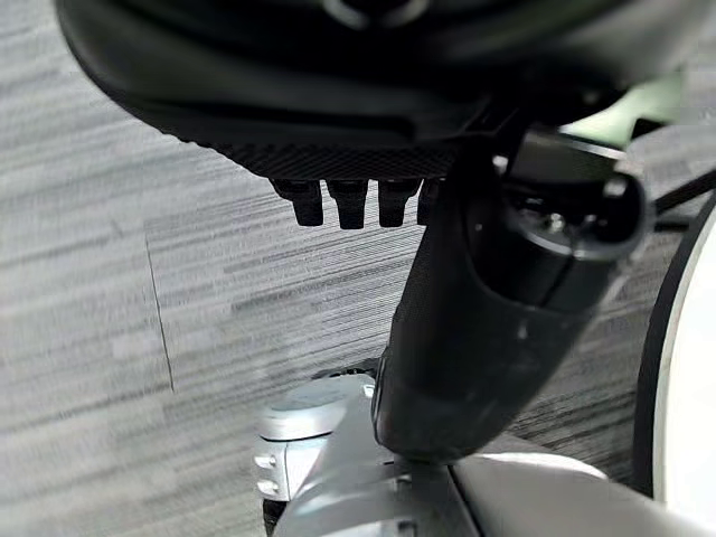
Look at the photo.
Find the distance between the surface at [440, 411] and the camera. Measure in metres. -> 0.070 metres
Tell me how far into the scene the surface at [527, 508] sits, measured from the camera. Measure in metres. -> 0.079 metres
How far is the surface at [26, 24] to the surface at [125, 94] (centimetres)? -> 112.9 centimetres
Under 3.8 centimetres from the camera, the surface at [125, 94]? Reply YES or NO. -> NO
